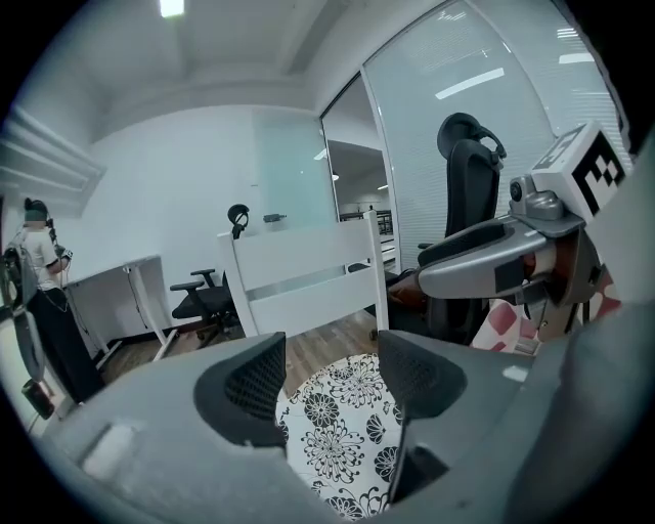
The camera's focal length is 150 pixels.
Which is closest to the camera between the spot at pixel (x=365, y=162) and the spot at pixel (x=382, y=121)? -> the spot at pixel (x=382, y=121)
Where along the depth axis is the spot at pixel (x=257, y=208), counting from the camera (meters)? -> around 1.52 m
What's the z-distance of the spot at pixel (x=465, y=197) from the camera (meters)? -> around 0.27 m
